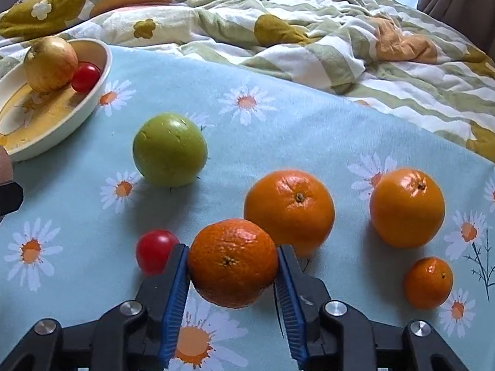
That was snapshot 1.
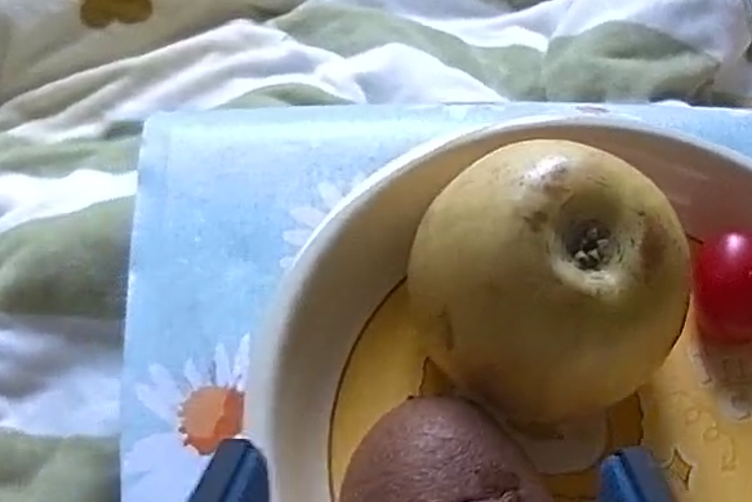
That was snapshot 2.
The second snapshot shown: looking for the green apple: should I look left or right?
right

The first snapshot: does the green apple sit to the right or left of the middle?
left

